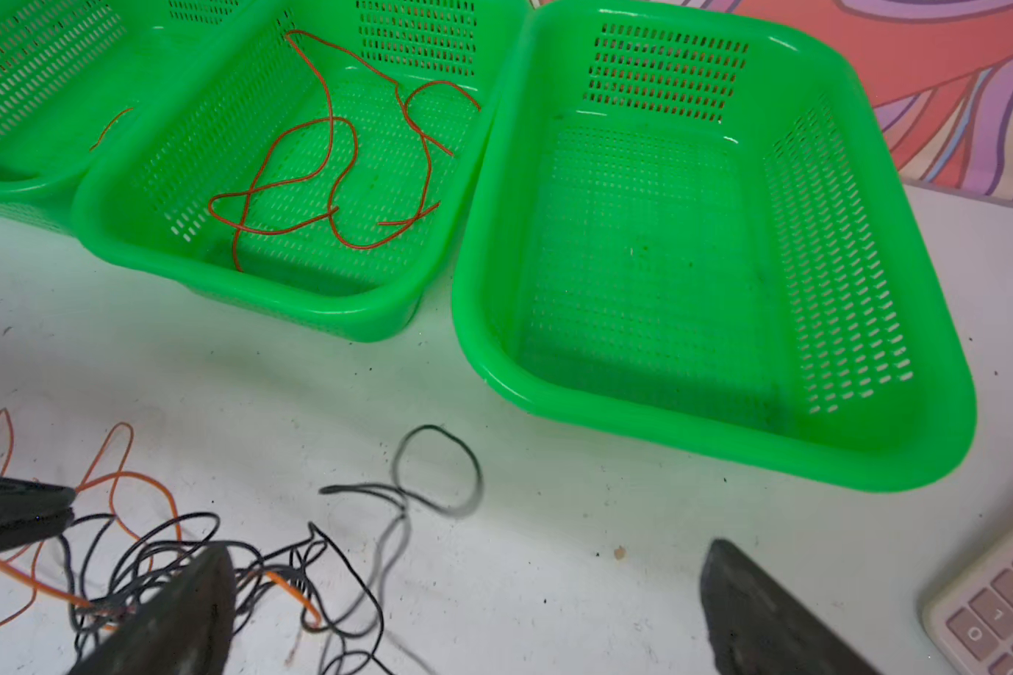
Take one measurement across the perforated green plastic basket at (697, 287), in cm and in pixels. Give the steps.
Real size ≈ 26.4 cm
Edge pixels: (480, 181), (937, 284)
Size in the image = sqrt((937 - 480)^2 + (284 - 181)^2) = 468 px
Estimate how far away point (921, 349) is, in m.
0.26
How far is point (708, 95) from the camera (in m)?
0.46
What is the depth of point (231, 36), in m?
0.44
